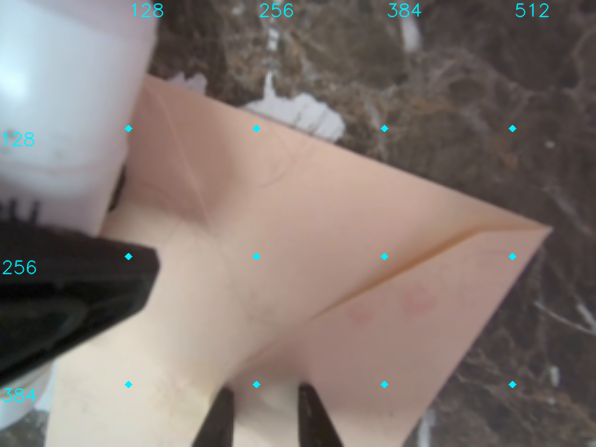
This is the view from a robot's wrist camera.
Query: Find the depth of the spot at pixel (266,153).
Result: 7.3 centimetres
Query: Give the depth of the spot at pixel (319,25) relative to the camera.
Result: 6.6 centimetres
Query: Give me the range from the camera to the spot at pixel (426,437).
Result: 11.0 centimetres
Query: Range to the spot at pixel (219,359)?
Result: 9.1 centimetres
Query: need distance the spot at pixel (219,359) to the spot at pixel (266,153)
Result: 5.9 centimetres
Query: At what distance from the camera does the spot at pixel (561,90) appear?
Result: 7.7 centimetres
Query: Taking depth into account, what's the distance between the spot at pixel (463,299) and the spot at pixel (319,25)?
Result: 7.6 centimetres
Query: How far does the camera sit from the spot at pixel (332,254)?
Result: 8.2 centimetres
